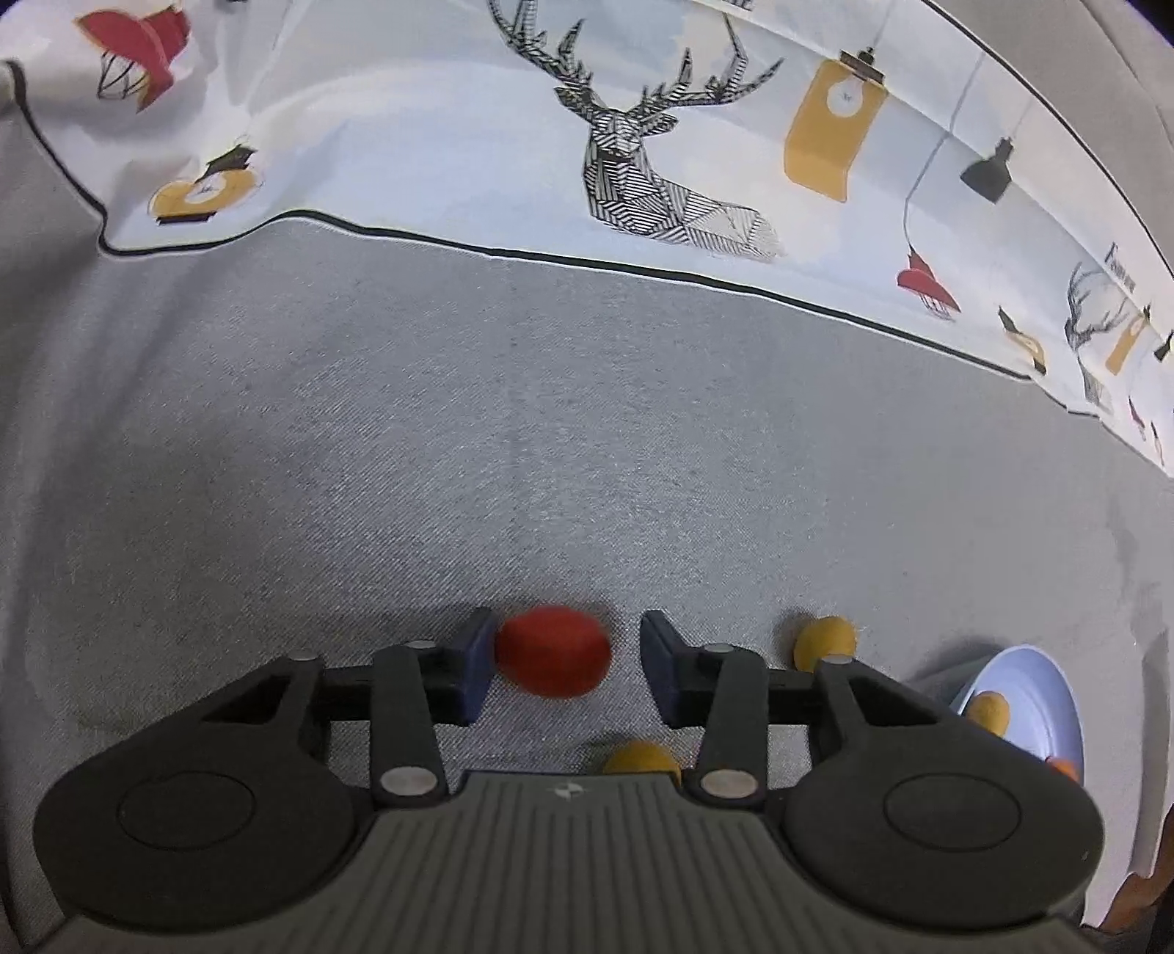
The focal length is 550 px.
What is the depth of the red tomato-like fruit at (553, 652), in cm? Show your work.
Real span ≈ 2.5 cm
Edges: (553, 606), (553, 697)
Span in pixels = 697 − 606 = 91 px
Distance = focal length × real span ÷ span in pixels = 550 × 2.5 ÷ 91 = 15.1 cm
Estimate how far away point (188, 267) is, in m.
0.179
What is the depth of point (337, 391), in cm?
18.1
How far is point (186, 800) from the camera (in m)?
0.046
